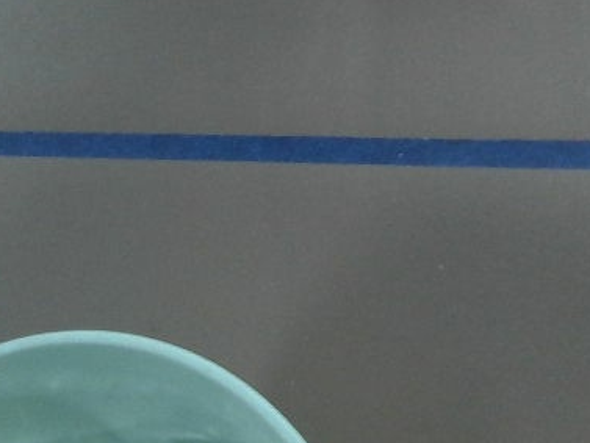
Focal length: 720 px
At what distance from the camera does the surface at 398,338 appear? about 241 mm
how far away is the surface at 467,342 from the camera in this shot about 236 mm
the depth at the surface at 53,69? about 289 mm
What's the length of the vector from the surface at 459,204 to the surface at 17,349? about 145 mm
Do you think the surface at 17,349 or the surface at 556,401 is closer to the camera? the surface at 17,349
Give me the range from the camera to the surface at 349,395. about 241 mm
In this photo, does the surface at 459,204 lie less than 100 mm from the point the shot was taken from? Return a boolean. false
